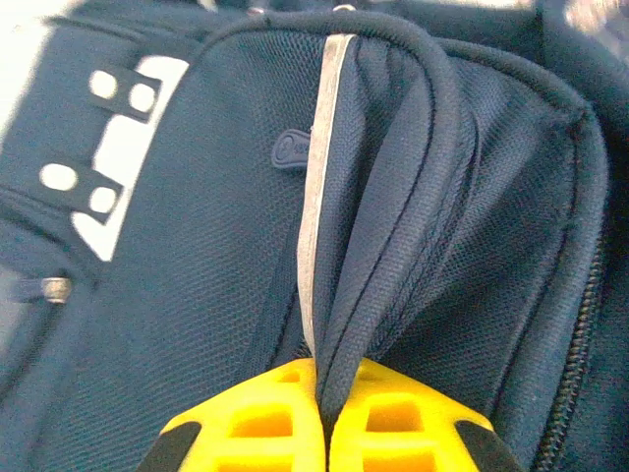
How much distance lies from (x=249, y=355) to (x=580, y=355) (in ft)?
0.29

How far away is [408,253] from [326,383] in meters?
0.03

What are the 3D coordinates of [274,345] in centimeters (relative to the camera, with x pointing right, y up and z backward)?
(-1.3, -3.2, -11.4)

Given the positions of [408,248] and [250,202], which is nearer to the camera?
[408,248]

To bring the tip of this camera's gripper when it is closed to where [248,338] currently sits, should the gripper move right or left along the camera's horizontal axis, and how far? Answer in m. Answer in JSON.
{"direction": "left", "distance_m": 0.024}

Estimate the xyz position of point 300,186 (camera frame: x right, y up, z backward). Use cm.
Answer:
(-0.6, 1.6, -12.0)

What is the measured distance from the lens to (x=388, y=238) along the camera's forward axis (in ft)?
0.25

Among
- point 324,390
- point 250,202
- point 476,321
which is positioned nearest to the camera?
point 324,390

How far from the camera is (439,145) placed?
0.08 m

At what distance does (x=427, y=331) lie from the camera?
0.314 ft

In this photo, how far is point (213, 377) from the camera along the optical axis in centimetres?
12.3

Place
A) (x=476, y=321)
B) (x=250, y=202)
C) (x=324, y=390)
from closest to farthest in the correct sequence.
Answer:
(x=324, y=390) → (x=476, y=321) → (x=250, y=202)

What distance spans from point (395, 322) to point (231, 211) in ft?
0.23

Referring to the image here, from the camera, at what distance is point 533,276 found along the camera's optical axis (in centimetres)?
8.8

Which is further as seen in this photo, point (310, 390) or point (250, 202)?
point (250, 202)

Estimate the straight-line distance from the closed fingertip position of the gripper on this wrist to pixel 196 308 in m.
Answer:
0.06

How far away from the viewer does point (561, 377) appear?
0.08m

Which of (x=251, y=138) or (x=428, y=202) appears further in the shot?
(x=251, y=138)

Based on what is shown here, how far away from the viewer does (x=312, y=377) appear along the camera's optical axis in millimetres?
79

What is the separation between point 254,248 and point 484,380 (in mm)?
76

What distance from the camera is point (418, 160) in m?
0.08

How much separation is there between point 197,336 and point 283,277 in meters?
0.04

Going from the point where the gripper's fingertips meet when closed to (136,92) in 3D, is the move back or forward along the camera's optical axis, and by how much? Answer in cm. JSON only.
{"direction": "forward", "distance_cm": 14.0}

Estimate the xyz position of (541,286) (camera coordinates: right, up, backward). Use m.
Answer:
(0.050, -0.011, -0.086)

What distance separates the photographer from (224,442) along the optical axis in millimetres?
58

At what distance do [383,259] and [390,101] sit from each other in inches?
1.73

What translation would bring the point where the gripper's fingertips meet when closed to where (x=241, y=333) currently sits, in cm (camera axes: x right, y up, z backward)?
(-2.6, 0.4, -2.9)
